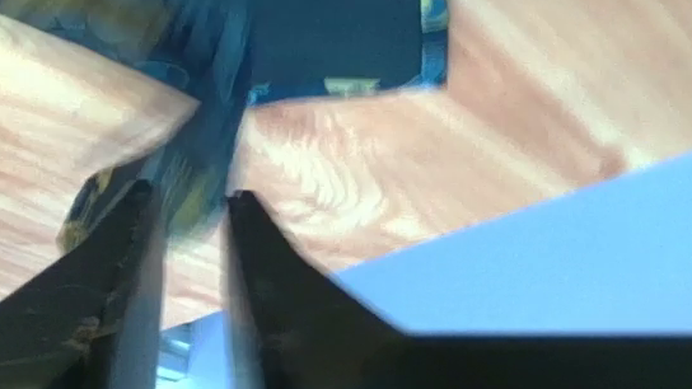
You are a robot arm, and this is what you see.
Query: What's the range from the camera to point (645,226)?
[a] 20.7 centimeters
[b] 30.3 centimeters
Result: b
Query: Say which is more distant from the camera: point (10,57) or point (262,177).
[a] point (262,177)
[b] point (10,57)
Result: a
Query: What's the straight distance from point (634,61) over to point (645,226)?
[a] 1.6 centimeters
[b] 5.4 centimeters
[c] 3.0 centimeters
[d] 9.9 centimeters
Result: d
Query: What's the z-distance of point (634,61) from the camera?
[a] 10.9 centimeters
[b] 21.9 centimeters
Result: b
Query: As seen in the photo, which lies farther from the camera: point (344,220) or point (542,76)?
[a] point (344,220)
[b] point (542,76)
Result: a
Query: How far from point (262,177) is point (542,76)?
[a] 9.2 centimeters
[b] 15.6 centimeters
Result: a
